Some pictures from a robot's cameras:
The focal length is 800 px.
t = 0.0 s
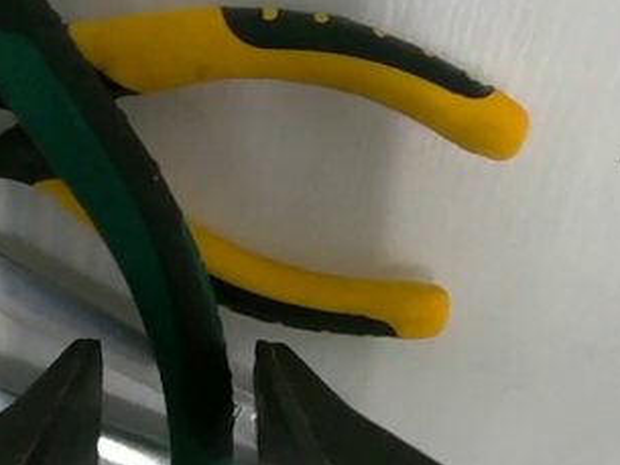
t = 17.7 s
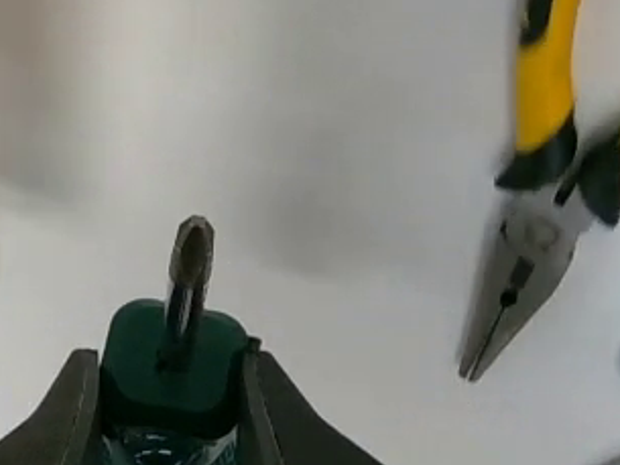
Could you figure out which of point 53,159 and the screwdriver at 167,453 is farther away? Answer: point 53,159
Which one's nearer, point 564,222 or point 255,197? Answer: point 564,222
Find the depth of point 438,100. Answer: 24.1 centimetres
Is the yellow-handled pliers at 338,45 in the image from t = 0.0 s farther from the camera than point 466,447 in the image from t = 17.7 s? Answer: nope
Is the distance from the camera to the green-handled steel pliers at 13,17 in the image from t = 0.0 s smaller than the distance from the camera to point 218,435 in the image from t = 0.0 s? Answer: yep
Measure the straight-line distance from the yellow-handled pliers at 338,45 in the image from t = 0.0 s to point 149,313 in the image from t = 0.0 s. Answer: 5.7 centimetres
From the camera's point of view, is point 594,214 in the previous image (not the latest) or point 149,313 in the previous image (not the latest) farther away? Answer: point 594,214 in the previous image (not the latest)
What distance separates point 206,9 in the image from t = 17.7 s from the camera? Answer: 25.0 centimetres
